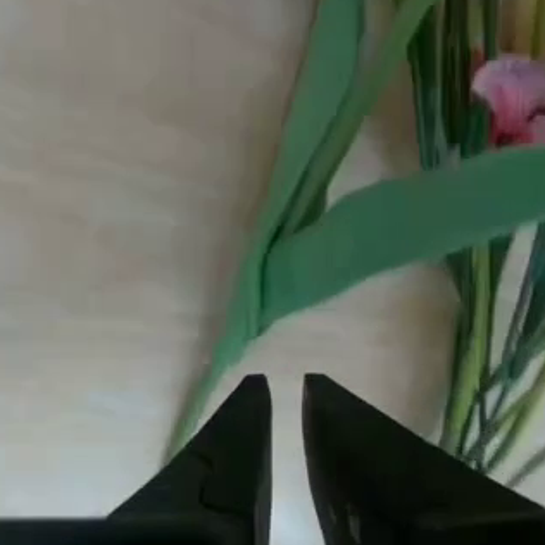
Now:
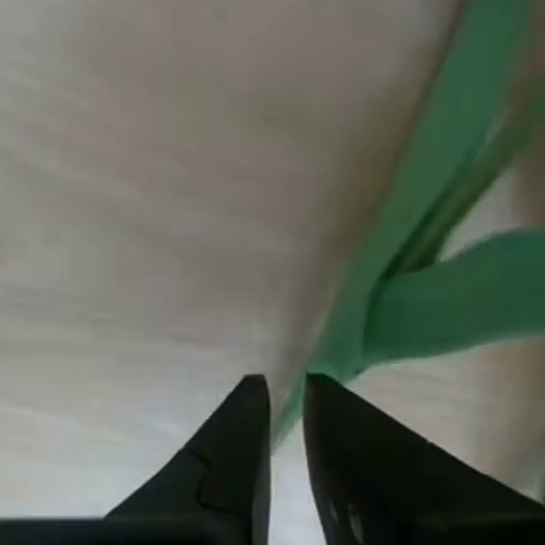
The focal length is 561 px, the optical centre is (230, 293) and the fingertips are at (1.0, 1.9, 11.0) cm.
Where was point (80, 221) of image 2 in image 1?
[7, 215]
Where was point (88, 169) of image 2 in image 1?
[10, 168]
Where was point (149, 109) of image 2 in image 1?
[60, 113]
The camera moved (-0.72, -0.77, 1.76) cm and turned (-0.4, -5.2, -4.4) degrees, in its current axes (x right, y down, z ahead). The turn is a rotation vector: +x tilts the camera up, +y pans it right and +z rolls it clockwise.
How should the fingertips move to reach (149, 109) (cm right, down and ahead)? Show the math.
Match in image 1: (60, 113)
Lens distortion: small
Corrected for the turn = (60, 113) rotated by (0.4, 5.2, 4.4) degrees = (128, 102)
Disparity in x = 128 − 149 = -21 px
Pixels from centre = 128 − 230 = -102 px
Depth = (focal length × move right − pixels from centre × move ahead) / disparity = (561 × (-0.72) − (-102) × 1.76) / (-21) = (-403.92 − (-179.52)) / (-21) = -224.4 / (-21) = 10.7 cm
Right of the camera = (x − centre x) × depth / focal length = (149 − 230) × 10.7 / 561 = -1.5 cm
Down from the camera = (y − centre y) × depth / focal length = (109 − 293) × 10.7 / 561 = -3.5 cm
Offset = (right, down, depth) − fingertips = (-1.5, -3.5, 10.7) − (1.0, 1.9, 11.0) = (-2.5, -5.4, -0.3) cm
If I closed now, would that point be between the fingertips? no
